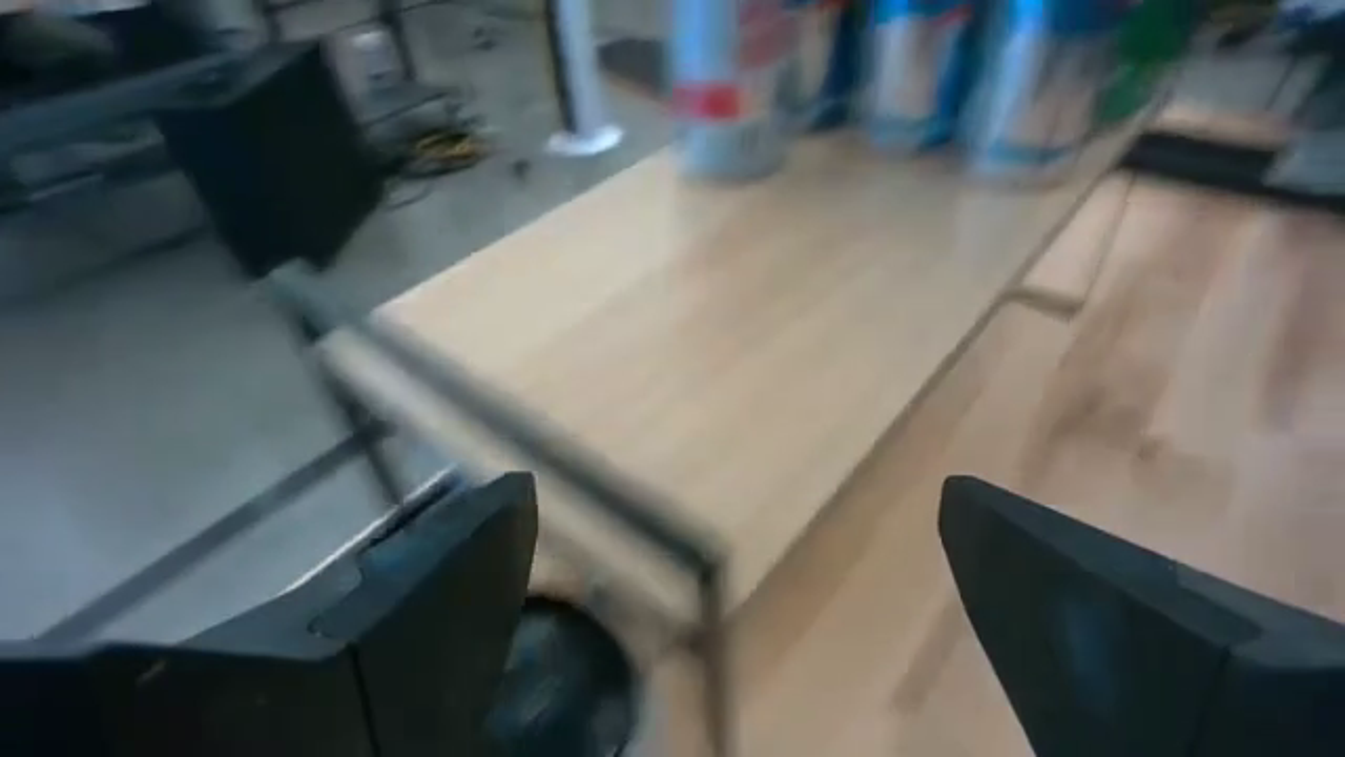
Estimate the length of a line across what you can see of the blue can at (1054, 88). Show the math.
Physical size ≈ 4.9 cm
Edge pixels: (983, 72), (1098, 99)
Size in the image = √((1098 − 983)² + (99 − 72)²) = 118 px
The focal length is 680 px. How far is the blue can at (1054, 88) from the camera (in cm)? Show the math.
Distance from the camera = focal length × physical size / size in the image = 680 × 4.9 / 118 = 28.2 cm
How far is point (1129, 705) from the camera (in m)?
0.068
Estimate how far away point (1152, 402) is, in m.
0.402
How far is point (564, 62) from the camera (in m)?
2.576
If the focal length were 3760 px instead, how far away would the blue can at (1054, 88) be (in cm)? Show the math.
Distance from the camera = focal length × physical size / size in the image = 3760 × 4.9 / 118 = 156.1 cm
